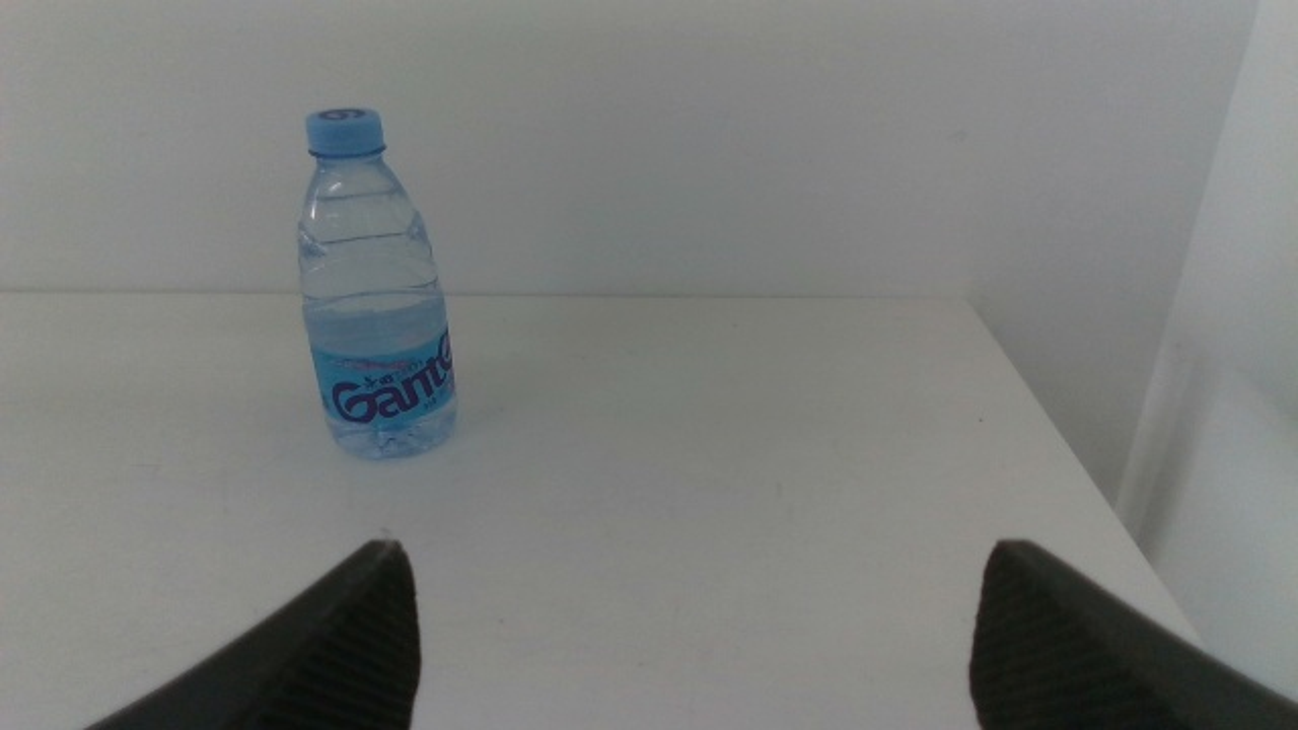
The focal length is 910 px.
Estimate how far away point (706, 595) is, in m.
0.374
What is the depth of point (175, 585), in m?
0.377
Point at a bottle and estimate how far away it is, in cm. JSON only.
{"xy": [372, 290], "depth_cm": 42.1}
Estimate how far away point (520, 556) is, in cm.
39.4
